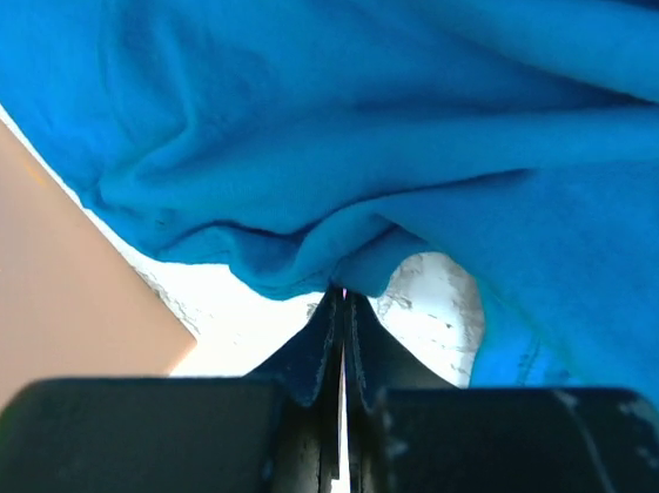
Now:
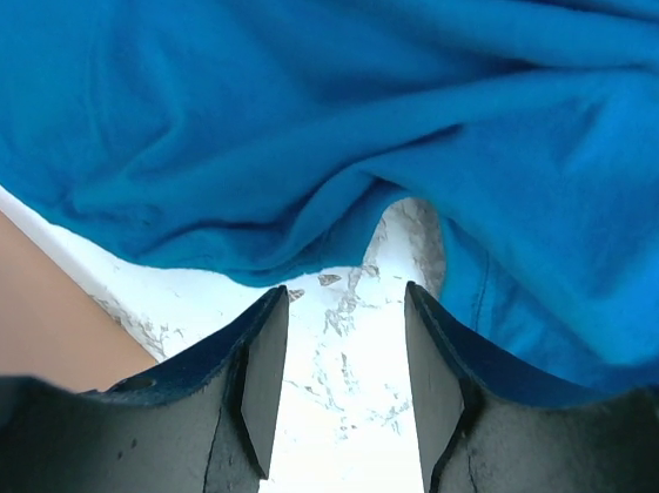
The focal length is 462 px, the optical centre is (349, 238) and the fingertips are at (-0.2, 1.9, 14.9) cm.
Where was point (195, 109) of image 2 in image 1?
[209, 111]
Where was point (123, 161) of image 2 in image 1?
[139, 157]
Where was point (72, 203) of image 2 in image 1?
[100, 191]
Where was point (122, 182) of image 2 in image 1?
[132, 184]
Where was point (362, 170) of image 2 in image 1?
[376, 212]
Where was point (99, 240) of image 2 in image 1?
[120, 232]
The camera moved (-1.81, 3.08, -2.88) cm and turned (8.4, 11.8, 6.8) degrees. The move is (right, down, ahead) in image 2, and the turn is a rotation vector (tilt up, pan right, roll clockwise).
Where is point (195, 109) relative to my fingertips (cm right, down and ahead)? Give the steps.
In image 1: (209, 111)
Lens distortion: small
Without the rotation = (209, 111) rotated by (-8.4, -11.8, -6.8) degrees = (91, 198)
Disparity in x = 91 - 195 = -104 px
Pixels from centre = 91 - 349 = -258 px
Depth = (focal length * move right - pixels from centre * move ahead) / disparity = (462 * (-1.81) - (-258) * (-2.88)) / (-104) = (-836.22 - 743.04) / (-104) = -1579.26 / (-104) = 15.2 cm
Right of the camera = (x - centre x) * depth / focal length = (195 - 349) * 15.2 / 462 = -5.1 cm
Down from the camera = (y - centre y) * depth / focal length = (109 - 238) * 15.2 / 462 = -4.2 cm
Offset = (right, down, depth) - fingertips = (-5.1, -4.2, 15.2) - (-0.2, 1.9, 14.9) = (-4.9, -6.1, 0.3) cm
If I closed now, would that point be between the fingertips? no
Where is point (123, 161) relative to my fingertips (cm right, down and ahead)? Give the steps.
In image 1: (139, 157)
Lens distortion: small
Without the rotation = (139, 157) rotated by (-8.4, -11.8, -6.8) degrees = (9, 254)
Disparity in x = 9 - 123 = -114 px
Pixels from centre = 9 - 349 = -340 px
Depth = (focal length * move right - pixels from centre * move ahead) / disparity = (462 * (-1.81) - (-340) * (-2.88)) / (-114) = (-836.22 - 979.2) / (-114) = -1815.42 / (-114) = 15.9 cm
Right of the camera = (x - centre x) * depth / focal length = (123 - 349) * 15.9 / 462 = -7.8 cm
Down from the camera = (y - centre y) * depth / focal length = (161 - 238) * 15.9 / 462 = -2.6 cm
Offset = (right, down, depth) - fingertips = (-7.8, -2.6, 15.9) - (-0.2, 1.9, 14.9) = (-7.6, -4.5, 1.0) cm
If I closed now, would that point be between the fingertips? no
